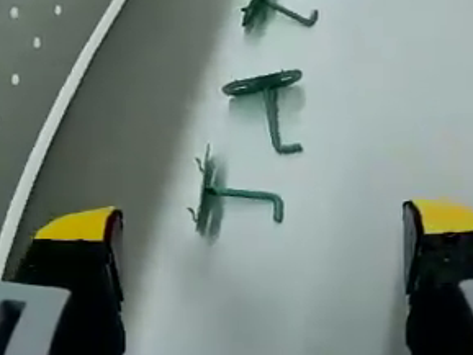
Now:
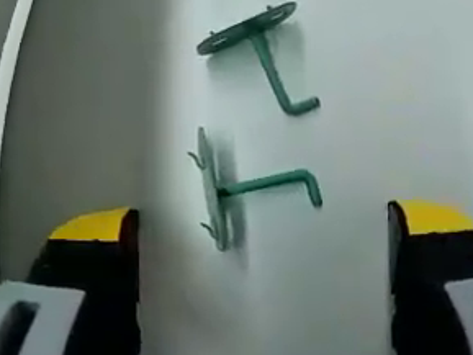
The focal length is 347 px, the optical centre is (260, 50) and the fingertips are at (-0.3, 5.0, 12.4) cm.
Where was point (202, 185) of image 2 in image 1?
[199, 185]
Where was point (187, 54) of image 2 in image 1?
[215, 94]
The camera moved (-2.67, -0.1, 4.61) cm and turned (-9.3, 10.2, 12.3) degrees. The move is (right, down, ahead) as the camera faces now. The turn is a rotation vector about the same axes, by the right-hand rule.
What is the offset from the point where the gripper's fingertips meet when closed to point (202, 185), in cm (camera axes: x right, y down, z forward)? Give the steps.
In image 1: (199, 185)
Lens distortion: too large to triangulate
Depth ~ 12.5 cm
Right of the camera ~ -2.2 cm
Down from the camera ~ 5.2 cm
Offset = (right, down, depth) - fingertips = (-2.2, 5.2, 12.5) - (-0.3, 5.0, 12.4) = (-1.9, 0.2, 0.1) cm
Is that point where the fingertips would close? yes
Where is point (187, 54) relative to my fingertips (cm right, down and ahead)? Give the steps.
In image 1: (215, 94)
Lens distortion: small
With the camera's turn undone = (215, 94) rotated by (9.3, -10.2, -12.3) degrees = (156, 54)
Disparity in x = 156 - 187 = -31 px
Pixels from centre = 156 - 260 = -104 px
Depth = (focal length * move right - pixels from centre * move ahead) / disparity = (347 * (-2.67) - (-104) * 4.61) / (-31) = (-926.49 - (-479.44)) / (-31) = -447.05 / (-31) = 14.4 cm
Right of the camera = (x - centre x) * depth / focal length = (187 - 260) * 14.4 / 347 = -3.0 cm
Down from the camera = (y - centre y) * depth / focal length = (54 - 50) * 14.4 / 347 = 0.2 cm
Offset = (right, down, depth) - fingertips = (-3.0, 0.2, 14.4) - (-0.3, 5.0, 12.4) = (-2.7, -4.8, 2.0) cm
Is that point where the fingertips would close? no
